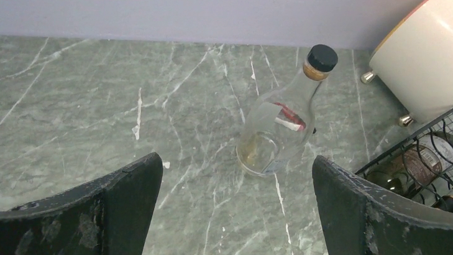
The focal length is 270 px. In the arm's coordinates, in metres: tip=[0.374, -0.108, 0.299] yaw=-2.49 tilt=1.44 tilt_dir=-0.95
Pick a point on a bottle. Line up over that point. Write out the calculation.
Bottle: pixel (276, 134)
Where the gripper would land: (197, 239)
Error right in the image ≈ 0.080 m
Error up in the image ≈ 0.110 m
Image right, in the arm's axes = (cos(yaw), sin(yaw)) = (cos(-2.49), sin(-2.49)) = (-0.795, -0.606)
Image up, in the arm's axes = (-sin(yaw), cos(yaw)) = (0.606, -0.795)
Move = error right × image right + error up × image up = 0.080 × (-0.795, -0.606) + 0.110 × (0.606, -0.795) = (0.003, -0.136) m
Goal = tip + move = (0.374, -0.108) + (0.003, -0.136) = (0.377, -0.244) m
Distance to move = √(0.003² + (-0.136)²) = 0.136 m
Lined up to begin with (within 0.02 m)? 0.136 ≥ 0.02, so no
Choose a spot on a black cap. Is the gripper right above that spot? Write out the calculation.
Black cap: pixel (322, 57)
Where the gripper would land: (197, 239)
Error right in the image ≈ 0.086 m
Error up in the image ≈ 0.128 m
Image right, in the arm's axes = (cos(yaw), sin(yaw)) = (cos(-2.49), sin(-2.49)) = (-0.795, -0.606)
Image up, in the arm's axes = (-sin(yaw), cos(yaw)) = (0.606, -0.795)
Move = error right × image right + error up × image up = 0.086 × (-0.795, -0.606) + 0.128 × (0.606, -0.795) = (0.009, -0.154) m
Goal = tip + move = (0.374, -0.108) + (0.009, -0.154) = (0.383, -0.262) m
Distance to move = √(0.009² + (-0.154)²) = 0.154 m
Lined up (within 0.02 m)? 0.154 ≥ 0.02, so no
